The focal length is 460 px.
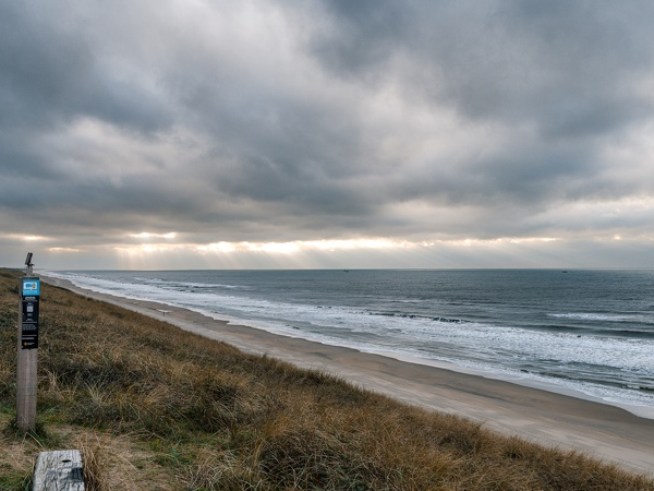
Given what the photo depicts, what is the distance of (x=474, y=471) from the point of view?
265 inches

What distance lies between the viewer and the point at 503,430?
14.0m

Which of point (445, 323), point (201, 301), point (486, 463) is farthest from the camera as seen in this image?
point (201, 301)

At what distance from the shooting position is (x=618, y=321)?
46.2 meters

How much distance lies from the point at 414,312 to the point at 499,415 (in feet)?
125

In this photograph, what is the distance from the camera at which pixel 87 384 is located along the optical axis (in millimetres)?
7790

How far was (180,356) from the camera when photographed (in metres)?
12.6

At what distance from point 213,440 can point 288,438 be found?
1.25 meters

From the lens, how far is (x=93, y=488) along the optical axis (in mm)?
4123

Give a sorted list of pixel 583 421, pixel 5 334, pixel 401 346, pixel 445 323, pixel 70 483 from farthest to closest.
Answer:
pixel 445 323, pixel 401 346, pixel 583 421, pixel 5 334, pixel 70 483

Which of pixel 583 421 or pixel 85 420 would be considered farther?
pixel 583 421

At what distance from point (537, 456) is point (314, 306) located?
5232 cm

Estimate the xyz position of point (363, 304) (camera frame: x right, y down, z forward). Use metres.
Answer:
(4.92, 8.32, 64.44)

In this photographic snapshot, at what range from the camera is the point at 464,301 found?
70039 millimetres

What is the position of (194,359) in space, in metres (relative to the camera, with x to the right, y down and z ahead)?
(-3.70, 3.18, 12.48)

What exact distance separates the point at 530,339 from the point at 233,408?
102 feet

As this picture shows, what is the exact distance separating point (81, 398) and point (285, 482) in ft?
13.0

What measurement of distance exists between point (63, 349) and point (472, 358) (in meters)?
22.1

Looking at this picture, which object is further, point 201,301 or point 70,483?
point 201,301

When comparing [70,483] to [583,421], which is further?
[583,421]

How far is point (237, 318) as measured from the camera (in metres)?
43.3

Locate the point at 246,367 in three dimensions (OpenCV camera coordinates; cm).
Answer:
(-247, 372, 1382)

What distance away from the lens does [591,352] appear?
2888 cm
